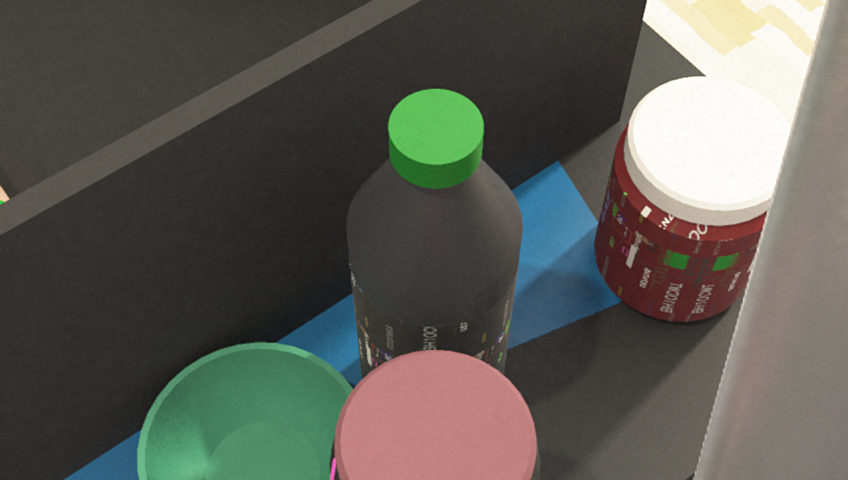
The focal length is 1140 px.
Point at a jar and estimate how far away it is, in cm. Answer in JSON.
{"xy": [689, 197], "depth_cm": 45.4}
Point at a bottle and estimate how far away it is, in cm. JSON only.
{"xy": [434, 239], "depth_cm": 37.7}
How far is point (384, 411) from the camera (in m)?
0.36
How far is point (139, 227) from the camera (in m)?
0.40
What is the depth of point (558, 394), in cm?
51.3
